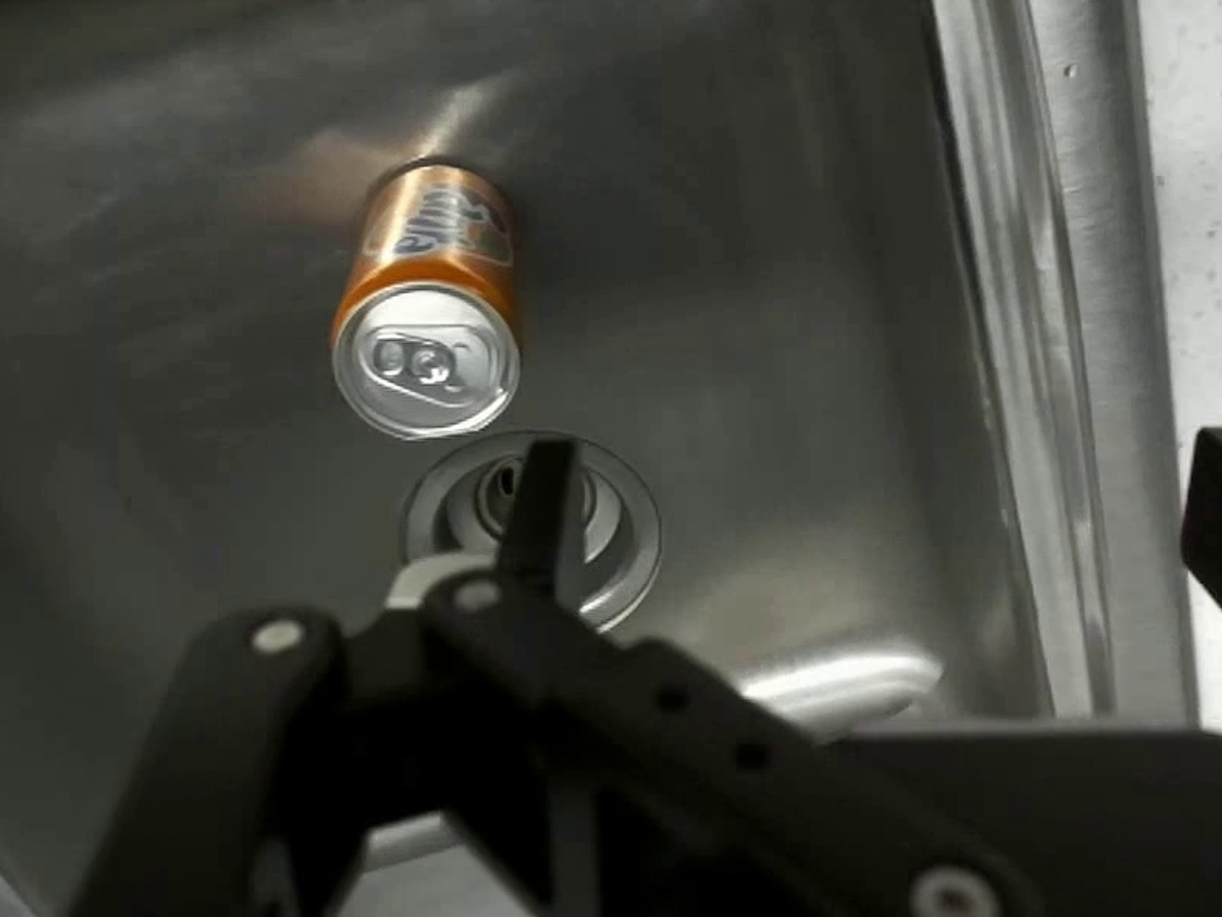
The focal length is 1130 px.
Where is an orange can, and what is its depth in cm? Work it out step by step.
Position in the image: (425, 340)
Opposite edges: (340, 305), (514, 297)
Span in the image = sqrt((514 - 340)**2 + (305 - 297)**2) = 174 px
Real span ~ 5.1 cm
Distance = focal length * real span / span in the image = 1130 * 5.1 / 174 = 33.1 cm
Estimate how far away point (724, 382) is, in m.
0.47
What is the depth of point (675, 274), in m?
0.45
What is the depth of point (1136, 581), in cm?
36.6
